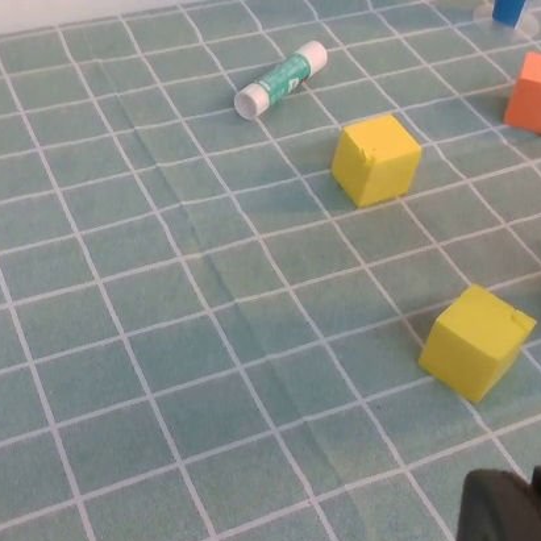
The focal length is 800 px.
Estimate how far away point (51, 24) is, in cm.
58.3
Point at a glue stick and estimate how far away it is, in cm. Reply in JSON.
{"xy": [284, 78], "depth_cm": 53.5}
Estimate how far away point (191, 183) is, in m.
0.485
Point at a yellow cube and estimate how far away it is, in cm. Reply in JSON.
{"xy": [474, 342], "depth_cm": 37.3}
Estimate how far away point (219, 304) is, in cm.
42.5
